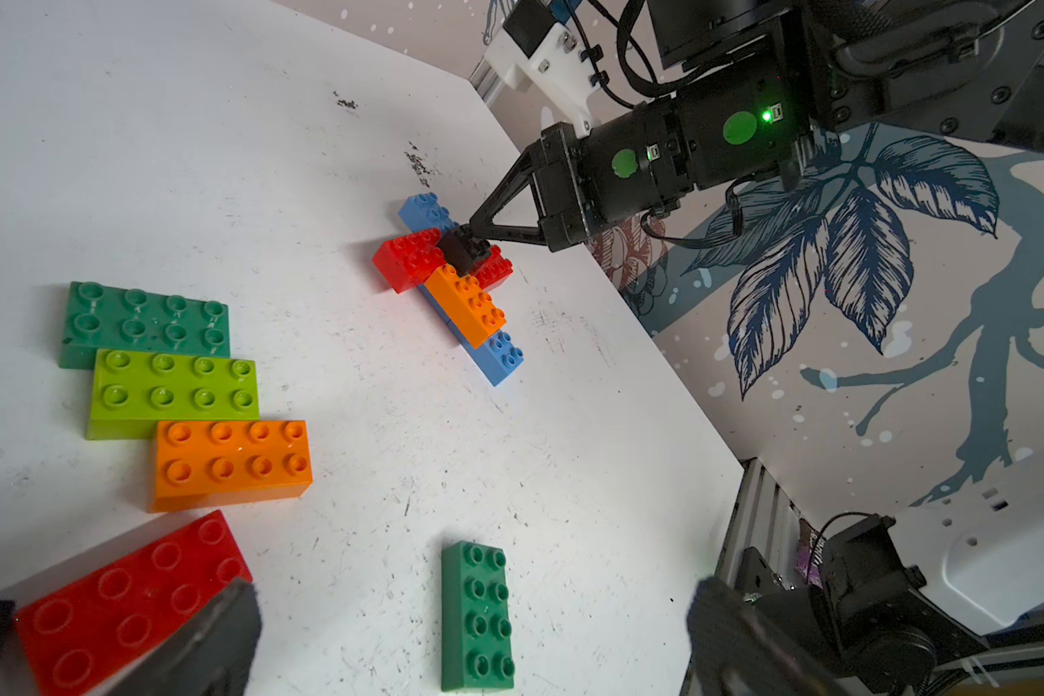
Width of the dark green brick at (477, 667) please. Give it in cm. 3.5
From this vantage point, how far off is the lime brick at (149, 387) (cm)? 19.6
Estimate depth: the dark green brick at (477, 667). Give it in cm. 22.3
